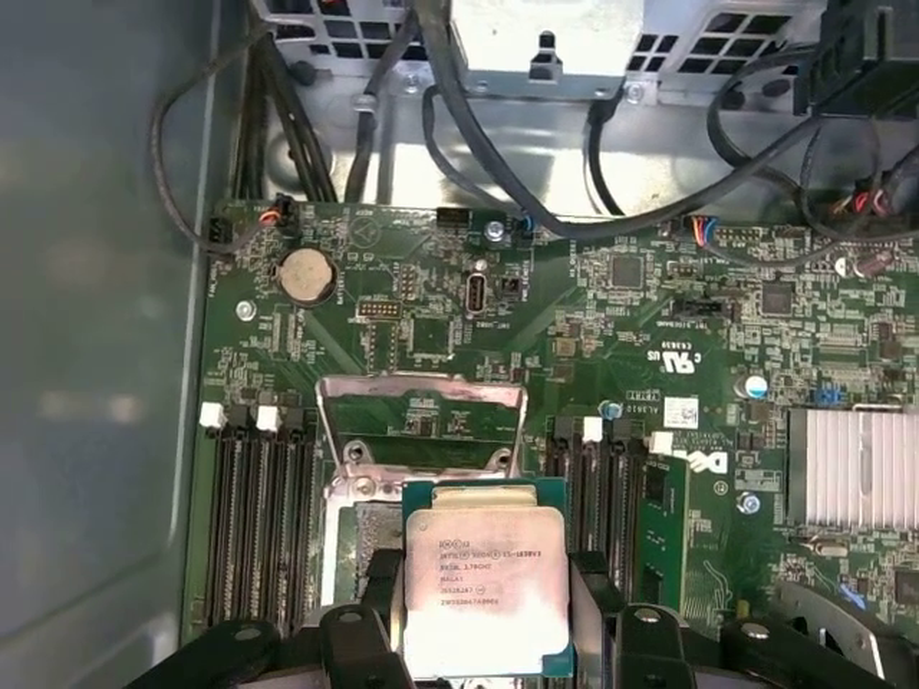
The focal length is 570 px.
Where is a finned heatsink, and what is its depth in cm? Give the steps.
Position in the image: (853, 472)
Edge pixels: (852, 526), (855, 411)
Apparent size = √((855 - 852)² + (526 - 411)²) = 115 px
True size ≈ 4.2 cm
Distance from the camera = focal length × true size / apparent size = 570 × 4.2 / 115 = 20.8 cm
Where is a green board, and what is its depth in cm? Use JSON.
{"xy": [585, 326], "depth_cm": 21.8}
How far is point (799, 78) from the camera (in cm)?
17.8
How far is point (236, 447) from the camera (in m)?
0.215
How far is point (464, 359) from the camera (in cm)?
21.8
